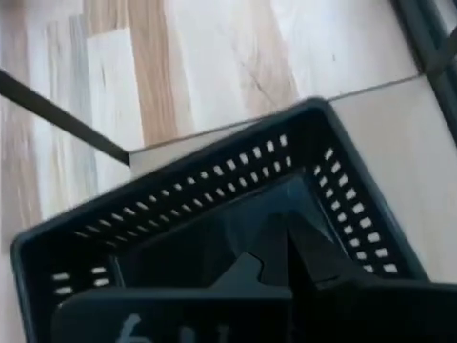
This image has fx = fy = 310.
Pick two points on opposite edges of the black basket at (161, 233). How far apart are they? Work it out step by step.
True size ~ 16.3 cm
Edges: (13, 247), (376, 188)
Apparent size = sqrt((376 - 13)**2 + (247 - 188)**2) = 368 px
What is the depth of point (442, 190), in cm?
20.5
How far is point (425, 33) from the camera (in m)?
0.23
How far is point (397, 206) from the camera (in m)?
0.21
